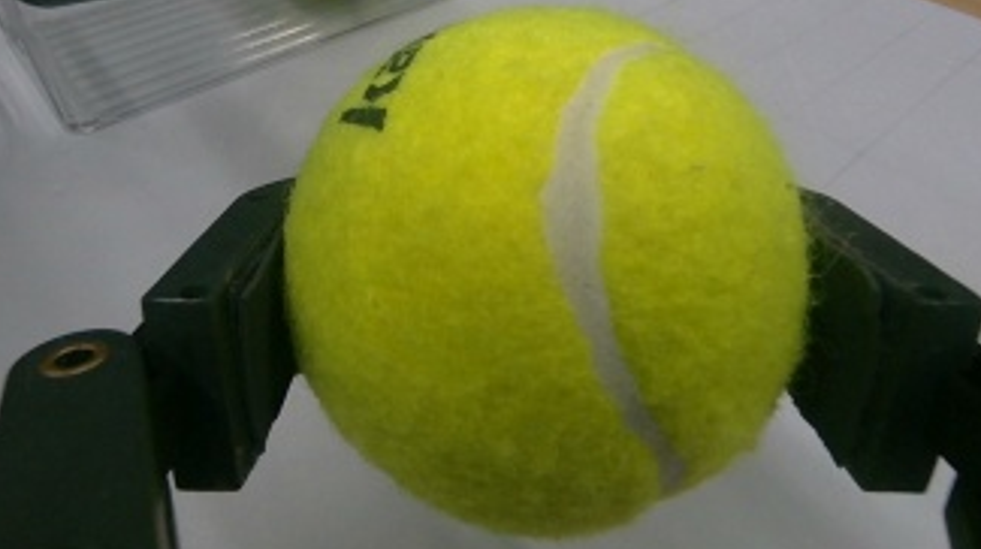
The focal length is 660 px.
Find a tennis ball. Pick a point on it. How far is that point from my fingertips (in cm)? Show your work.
Where the fingertips would meet: at (527, 255), depth ≈ 11.2 cm
Tennis ball: at (544, 233), depth ≈ 6.1 cm
Ahead = object depth - fingertip depth = 6.1 - 11.2 = -5.1 cm
Right of the fingertips ≈ -0.2 cm
Down from the fingertips ≈ -0.6 cm
Straight-line distance = √(ahead² + right² + down²) = √((-5.1)² + (-0.2)² + (-0.6)²) = 5.1 cm
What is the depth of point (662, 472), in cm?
6.7
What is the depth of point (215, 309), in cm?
6.9
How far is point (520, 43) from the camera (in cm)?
7.0
